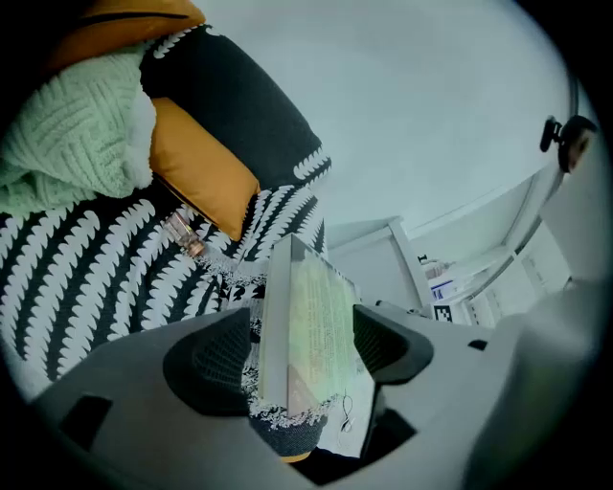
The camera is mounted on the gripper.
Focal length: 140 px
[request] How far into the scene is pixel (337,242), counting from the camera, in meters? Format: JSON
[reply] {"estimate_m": 0.753}
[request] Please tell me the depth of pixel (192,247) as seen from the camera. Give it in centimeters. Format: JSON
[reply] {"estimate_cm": 22.4}
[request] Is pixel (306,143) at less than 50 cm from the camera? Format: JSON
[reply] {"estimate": true}
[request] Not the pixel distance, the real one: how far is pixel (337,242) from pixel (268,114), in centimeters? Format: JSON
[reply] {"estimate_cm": 62.7}
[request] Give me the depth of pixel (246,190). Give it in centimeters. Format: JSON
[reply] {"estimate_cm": 31.7}
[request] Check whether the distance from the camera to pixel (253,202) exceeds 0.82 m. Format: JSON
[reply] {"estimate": false}
